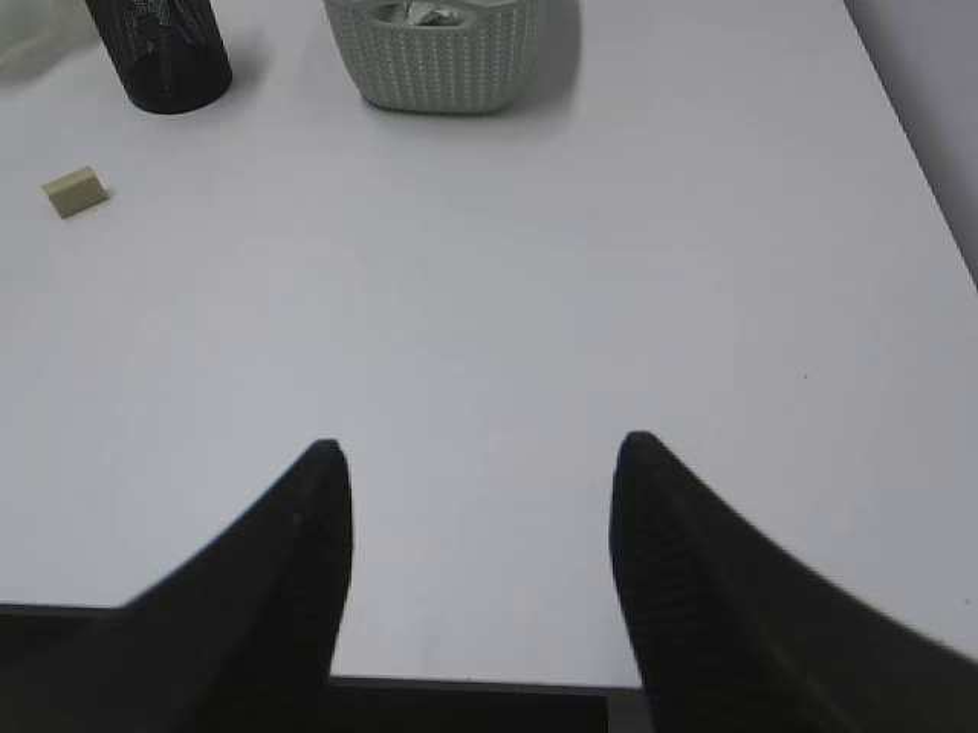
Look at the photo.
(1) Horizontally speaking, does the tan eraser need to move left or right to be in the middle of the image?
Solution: right
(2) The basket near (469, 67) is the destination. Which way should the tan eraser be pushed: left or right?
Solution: right
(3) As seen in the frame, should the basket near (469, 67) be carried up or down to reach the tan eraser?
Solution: down
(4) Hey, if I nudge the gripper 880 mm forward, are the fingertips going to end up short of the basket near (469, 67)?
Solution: no
